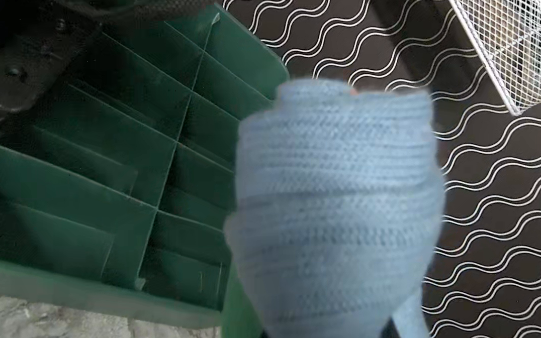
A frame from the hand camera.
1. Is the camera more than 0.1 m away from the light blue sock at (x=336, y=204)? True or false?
false
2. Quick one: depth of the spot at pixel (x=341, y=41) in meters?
The camera sees the spot at pixel (x=341, y=41) at a depth of 0.469 m.
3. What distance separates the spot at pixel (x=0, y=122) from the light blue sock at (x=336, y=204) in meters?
Going straight from the spot at pixel (x=0, y=122) to the light blue sock at (x=336, y=204) covers 0.158 m.
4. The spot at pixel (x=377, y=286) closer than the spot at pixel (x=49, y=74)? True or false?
true
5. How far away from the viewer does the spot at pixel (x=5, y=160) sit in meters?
The spot at pixel (x=5, y=160) is at a depth of 0.232 m.
